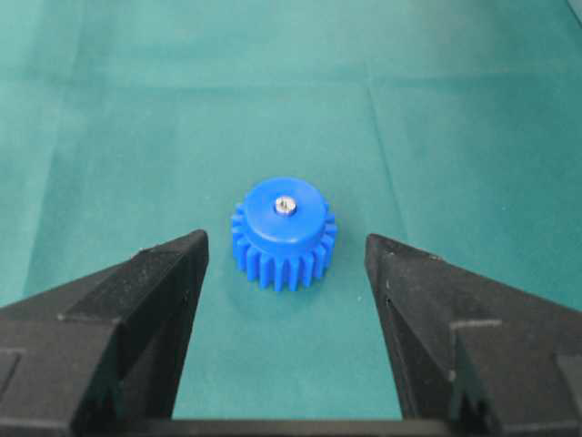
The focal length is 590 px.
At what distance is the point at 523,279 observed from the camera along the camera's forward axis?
379mm

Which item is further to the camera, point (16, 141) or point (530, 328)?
point (16, 141)

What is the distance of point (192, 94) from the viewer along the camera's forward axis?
467 mm

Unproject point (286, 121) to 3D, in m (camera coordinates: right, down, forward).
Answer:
(0.000, -0.081, 0.454)

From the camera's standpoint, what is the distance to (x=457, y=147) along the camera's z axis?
44.8 cm

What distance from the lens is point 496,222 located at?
40.6 centimetres

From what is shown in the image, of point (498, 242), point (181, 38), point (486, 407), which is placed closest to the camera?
point (486, 407)

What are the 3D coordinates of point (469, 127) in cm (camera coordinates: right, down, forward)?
(14.2, -7.8, 46.1)

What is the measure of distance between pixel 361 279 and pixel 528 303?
27.1 cm

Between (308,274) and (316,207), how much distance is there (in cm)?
4.1

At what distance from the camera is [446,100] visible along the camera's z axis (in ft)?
1.57

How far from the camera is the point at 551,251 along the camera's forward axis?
0.39 meters

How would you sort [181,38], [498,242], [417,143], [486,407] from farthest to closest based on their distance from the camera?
1. [181,38]
2. [417,143]
3. [498,242]
4. [486,407]

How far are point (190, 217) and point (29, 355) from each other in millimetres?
315

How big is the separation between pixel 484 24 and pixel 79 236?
40.3cm

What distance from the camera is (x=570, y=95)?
48.9 centimetres

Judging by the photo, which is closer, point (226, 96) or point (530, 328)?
point (530, 328)

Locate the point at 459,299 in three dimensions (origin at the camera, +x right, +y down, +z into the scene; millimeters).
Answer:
(31, 13, 105)

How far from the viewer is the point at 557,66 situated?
0.51 m

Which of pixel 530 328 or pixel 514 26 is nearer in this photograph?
pixel 530 328

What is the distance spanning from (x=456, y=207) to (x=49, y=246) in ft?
0.90

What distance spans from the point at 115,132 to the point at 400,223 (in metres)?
0.22

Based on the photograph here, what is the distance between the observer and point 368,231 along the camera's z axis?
39.6cm
